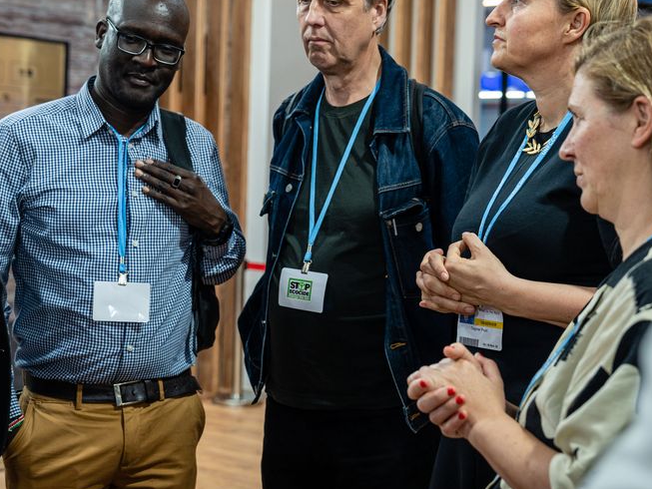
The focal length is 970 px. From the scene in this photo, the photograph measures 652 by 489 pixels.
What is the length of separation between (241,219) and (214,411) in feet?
4.17

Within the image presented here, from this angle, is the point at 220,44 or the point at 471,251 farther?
the point at 220,44

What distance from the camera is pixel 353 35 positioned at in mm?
2709

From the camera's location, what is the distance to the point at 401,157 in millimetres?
2626

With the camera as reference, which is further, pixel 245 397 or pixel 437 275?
pixel 245 397

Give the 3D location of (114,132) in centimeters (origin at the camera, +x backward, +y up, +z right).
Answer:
(-270, 32, -59)

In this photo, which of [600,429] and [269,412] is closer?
[600,429]

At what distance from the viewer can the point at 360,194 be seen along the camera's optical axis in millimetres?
2653

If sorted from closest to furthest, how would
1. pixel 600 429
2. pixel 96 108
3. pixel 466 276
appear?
pixel 600 429 → pixel 466 276 → pixel 96 108

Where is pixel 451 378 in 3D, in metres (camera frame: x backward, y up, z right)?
(-1.63, -0.22, 0.21)

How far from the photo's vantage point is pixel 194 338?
9.31 feet

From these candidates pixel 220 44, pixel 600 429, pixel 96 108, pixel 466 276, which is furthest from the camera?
pixel 220 44

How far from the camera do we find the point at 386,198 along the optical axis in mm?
2594

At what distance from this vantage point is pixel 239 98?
20.4 feet

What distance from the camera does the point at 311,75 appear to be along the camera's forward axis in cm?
634

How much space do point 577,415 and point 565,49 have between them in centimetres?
122

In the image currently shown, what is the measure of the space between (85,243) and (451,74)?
4035mm

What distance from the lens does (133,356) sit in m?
2.60

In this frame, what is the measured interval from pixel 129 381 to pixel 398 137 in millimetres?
986

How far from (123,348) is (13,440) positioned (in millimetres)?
377

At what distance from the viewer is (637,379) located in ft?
4.17

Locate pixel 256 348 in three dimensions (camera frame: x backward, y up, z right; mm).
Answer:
(-2840, -304, -204)

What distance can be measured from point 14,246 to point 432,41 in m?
4.18
